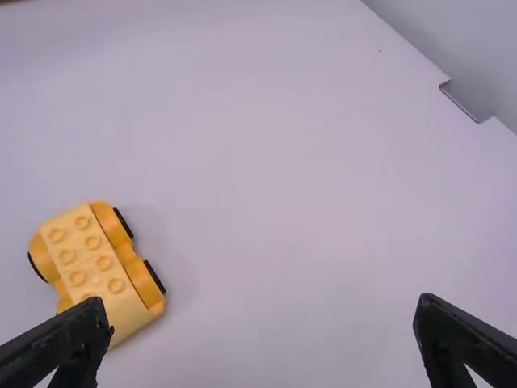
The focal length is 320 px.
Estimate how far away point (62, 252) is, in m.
0.188
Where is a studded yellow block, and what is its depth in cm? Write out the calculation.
Position in the image: (81, 252)
Opposite edges: (59, 215), (130, 333)
Span in pixels = sqrt((130 - 59)^2 + (333 - 215)^2) = 138 px
True span ≈ 8.8 cm
Depth = focal length * true span / span in pixels = 320 * 8.8 / 138 = 20.4 cm
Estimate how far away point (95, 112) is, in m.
0.289
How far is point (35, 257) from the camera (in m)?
0.191
